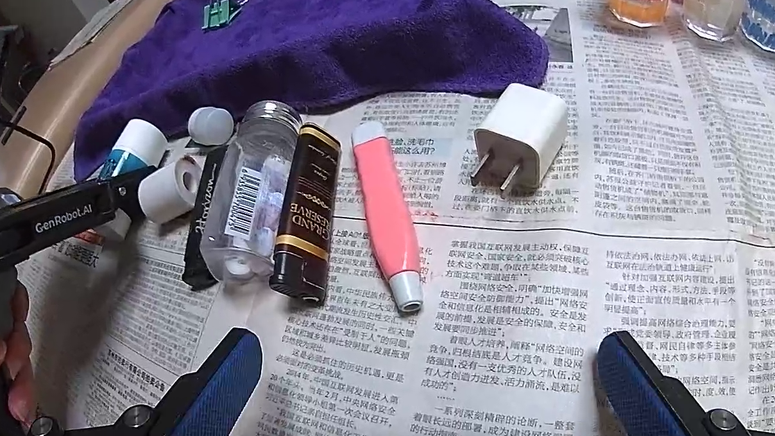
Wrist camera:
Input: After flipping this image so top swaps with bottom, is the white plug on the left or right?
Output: right
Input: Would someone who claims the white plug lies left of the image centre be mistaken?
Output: yes
